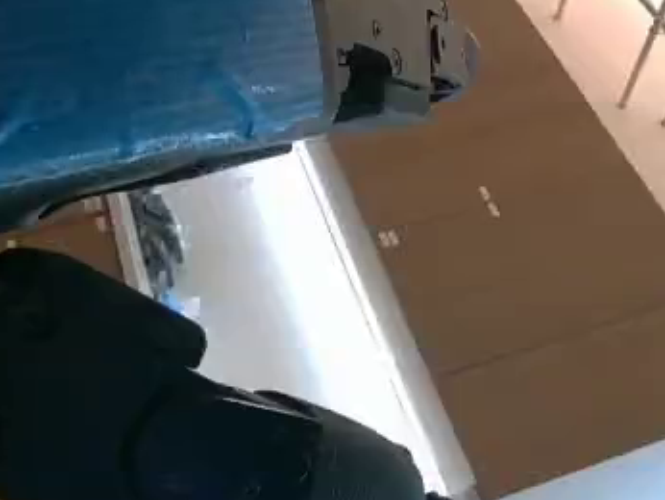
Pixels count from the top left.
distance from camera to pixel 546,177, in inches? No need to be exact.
85 in
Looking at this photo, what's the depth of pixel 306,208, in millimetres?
2579 mm
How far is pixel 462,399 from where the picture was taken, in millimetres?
1789 mm
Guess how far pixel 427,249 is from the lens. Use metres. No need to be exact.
2.04 m
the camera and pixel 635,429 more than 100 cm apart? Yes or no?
yes
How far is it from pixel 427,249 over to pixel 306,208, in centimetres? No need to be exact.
65 cm
